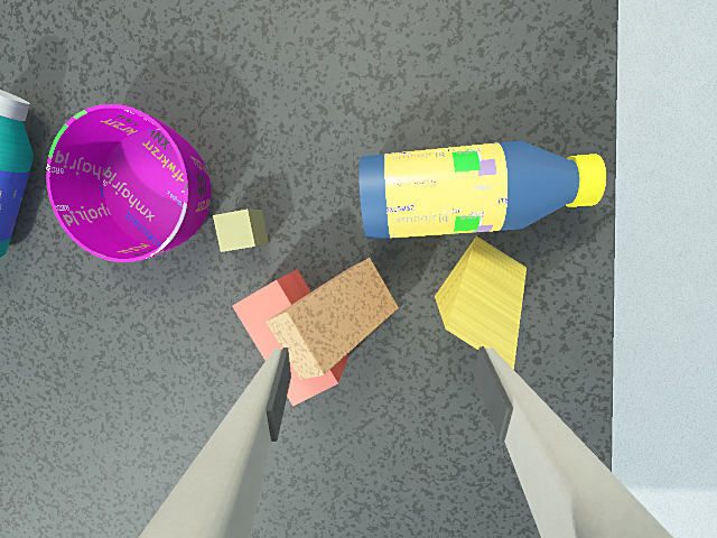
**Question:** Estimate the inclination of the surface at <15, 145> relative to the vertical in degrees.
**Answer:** 2

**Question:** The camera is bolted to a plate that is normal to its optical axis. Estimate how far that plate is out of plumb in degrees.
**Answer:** 79

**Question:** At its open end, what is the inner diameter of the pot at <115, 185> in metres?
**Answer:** 0.098

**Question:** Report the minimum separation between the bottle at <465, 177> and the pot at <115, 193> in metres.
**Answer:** 0.112

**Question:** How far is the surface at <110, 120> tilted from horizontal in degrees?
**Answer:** 82

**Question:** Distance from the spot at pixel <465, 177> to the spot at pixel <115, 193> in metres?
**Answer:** 0.261

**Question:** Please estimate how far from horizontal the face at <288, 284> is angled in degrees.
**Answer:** 90

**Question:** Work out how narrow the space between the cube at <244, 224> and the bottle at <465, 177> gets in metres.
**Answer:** 0.078

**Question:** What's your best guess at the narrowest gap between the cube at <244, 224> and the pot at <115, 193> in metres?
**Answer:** 0.012

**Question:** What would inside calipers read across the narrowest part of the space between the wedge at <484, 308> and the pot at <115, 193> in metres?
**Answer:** 0.175

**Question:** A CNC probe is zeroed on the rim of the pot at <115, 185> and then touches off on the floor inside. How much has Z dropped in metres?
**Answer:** 0.038

